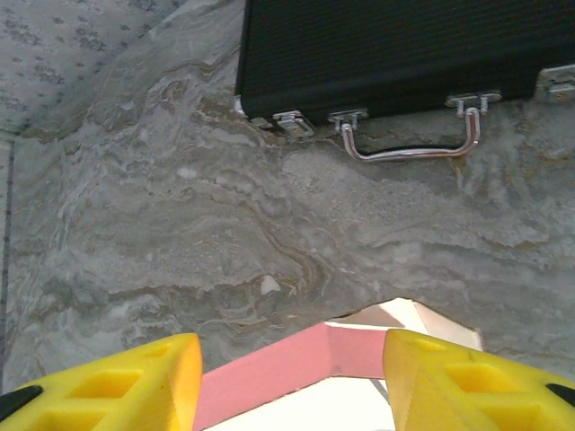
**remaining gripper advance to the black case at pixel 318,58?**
Approx. 23.6 cm

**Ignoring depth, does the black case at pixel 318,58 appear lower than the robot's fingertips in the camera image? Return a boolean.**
False

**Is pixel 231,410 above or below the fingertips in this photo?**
Below

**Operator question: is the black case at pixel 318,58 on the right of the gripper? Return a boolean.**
True

